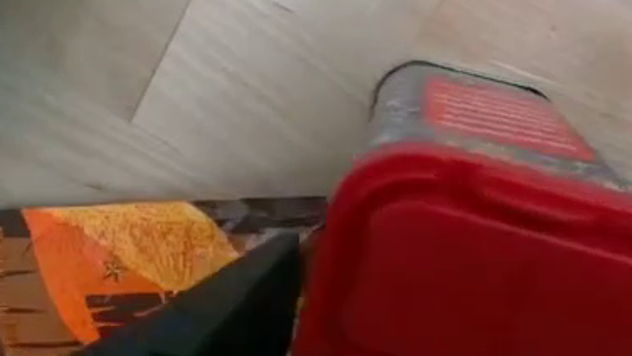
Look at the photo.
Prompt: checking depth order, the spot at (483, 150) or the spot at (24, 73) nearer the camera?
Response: the spot at (483, 150)

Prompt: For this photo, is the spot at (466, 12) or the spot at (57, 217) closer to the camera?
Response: the spot at (466, 12)

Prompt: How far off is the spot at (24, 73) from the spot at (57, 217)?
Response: approximately 1.6 in

